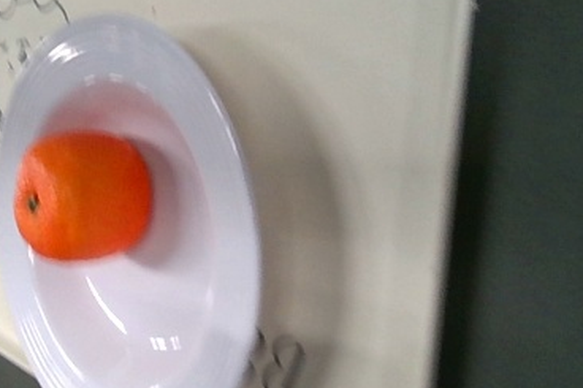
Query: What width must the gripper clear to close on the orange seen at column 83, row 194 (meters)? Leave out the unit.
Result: 0.067
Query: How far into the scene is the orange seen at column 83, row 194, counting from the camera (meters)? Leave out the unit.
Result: 0.286
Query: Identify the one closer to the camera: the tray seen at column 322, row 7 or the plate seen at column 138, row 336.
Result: tray
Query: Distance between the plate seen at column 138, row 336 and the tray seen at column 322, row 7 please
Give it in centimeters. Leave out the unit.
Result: 20.3
